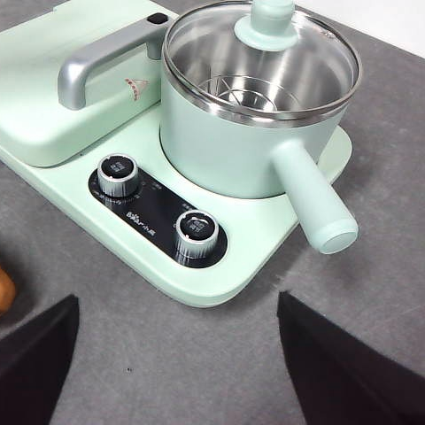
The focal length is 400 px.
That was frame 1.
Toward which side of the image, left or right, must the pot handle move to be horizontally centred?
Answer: left
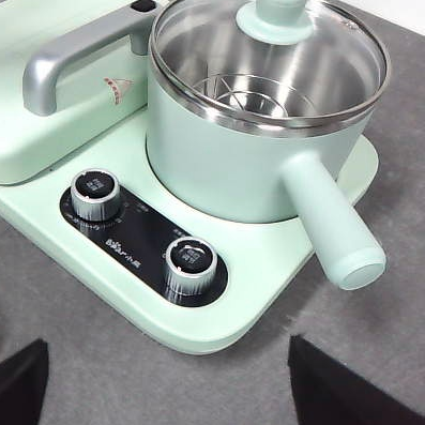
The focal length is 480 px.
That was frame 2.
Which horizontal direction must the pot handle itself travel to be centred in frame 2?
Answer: left
